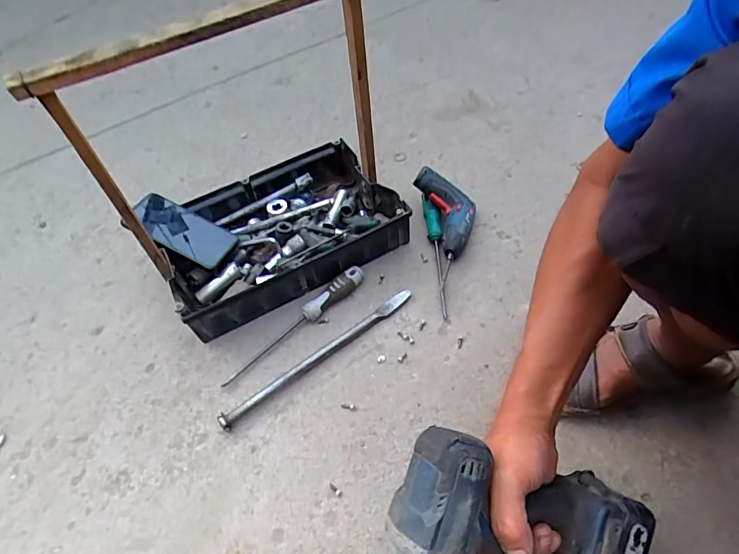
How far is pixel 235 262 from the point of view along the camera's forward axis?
27.80 inches

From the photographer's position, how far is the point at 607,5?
1069 mm

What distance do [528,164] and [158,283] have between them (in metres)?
0.66

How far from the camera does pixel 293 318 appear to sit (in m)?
0.69

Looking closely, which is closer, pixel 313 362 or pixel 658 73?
pixel 658 73

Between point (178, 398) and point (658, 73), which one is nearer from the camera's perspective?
point (658, 73)

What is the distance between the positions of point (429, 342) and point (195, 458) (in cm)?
33.8

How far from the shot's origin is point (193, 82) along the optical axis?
90.7cm

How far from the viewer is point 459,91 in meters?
0.90

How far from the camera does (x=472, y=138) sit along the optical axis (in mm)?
845

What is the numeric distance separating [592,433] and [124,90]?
1.02 metres

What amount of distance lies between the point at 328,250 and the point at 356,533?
0.36m

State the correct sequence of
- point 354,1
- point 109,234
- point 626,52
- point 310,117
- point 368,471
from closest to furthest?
point 354,1, point 368,471, point 109,234, point 310,117, point 626,52

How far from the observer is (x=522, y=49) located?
0.97m

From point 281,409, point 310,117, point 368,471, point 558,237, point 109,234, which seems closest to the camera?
point 558,237

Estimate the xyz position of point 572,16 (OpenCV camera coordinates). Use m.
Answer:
(0.463, -0.595, 1.044)

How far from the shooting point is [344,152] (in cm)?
75.6

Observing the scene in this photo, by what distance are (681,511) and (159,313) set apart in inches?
28.29

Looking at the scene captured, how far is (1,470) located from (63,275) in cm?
29.4

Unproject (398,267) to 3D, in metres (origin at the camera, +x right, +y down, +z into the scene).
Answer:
(0.046, -0.014, 0.716)

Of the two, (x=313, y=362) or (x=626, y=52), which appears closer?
(x=313, y=362)

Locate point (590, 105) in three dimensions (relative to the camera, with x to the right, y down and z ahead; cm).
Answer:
(42.1, -32.7, 86.9)

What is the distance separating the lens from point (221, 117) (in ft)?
2.90
